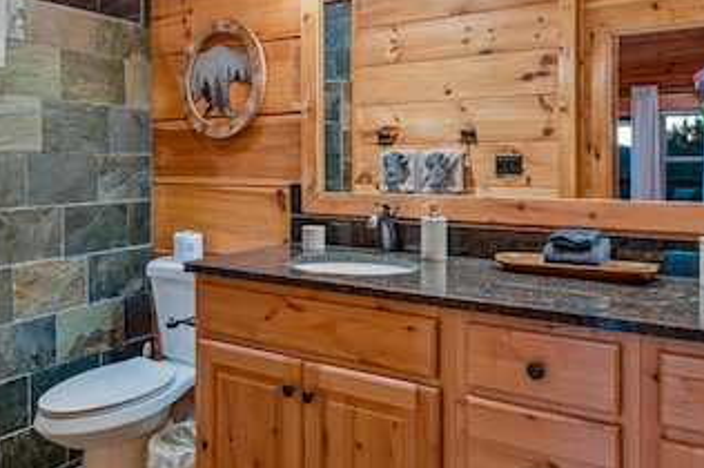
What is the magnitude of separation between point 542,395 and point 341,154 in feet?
3.75

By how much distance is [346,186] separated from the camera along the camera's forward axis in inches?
87.2

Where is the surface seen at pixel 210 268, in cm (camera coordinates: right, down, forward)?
(-40, 9, 179)

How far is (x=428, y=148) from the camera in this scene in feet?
6.74

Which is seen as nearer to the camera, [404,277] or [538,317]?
[538,317]

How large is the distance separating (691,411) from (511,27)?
1164 millimetres

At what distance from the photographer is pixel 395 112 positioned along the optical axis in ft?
6.93

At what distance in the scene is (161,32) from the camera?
267 cm

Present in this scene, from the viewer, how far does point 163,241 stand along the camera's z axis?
274cm

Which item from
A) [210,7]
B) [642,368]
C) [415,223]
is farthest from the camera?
[210,7]

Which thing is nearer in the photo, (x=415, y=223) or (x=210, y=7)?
(x=415, y=223)

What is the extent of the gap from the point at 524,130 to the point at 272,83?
98 centimetres

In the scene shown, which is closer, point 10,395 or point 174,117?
point 10,395

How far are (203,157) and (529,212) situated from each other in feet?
4.41

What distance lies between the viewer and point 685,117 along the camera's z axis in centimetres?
166

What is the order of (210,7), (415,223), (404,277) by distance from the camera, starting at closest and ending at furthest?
(404,277)
(415,223)
(210,7)

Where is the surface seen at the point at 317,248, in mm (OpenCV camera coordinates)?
(-116, 43, 2101)

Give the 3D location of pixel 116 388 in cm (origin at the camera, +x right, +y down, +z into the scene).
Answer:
(-76, 49, 207)

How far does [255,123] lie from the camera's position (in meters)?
2.44

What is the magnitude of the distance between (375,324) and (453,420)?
0.27m

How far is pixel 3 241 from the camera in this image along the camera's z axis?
2.20m

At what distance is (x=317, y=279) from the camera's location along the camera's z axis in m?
1.61

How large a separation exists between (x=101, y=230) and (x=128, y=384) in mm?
720
